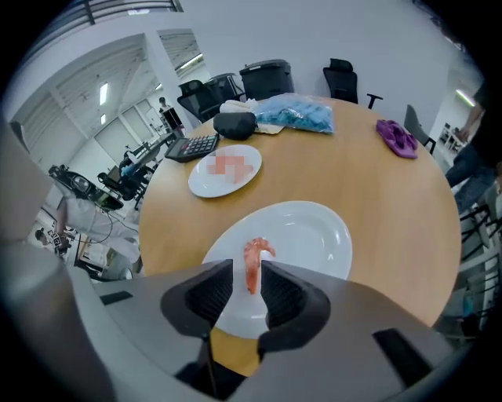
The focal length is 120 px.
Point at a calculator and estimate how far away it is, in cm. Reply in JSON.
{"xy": [185, 150], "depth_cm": 29.4}
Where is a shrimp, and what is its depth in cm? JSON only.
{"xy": [256, 245], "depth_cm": 12.5}
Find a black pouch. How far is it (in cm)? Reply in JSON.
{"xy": [234, 126], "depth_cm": 25.5}
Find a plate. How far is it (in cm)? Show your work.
Pixel: (229, 168)
Edge pixels: (189, 188), (259, 153)
Span in pixels = √((259 - 189)² + (188 - 153)²) = 78 px
True span ≈ 15.1 cm
Depth = focal length · true span / span in pixels = 120 · 15.1 / 78 = 23.2 cm
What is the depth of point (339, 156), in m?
0.18
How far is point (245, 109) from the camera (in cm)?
36.3
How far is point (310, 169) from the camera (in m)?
0.18
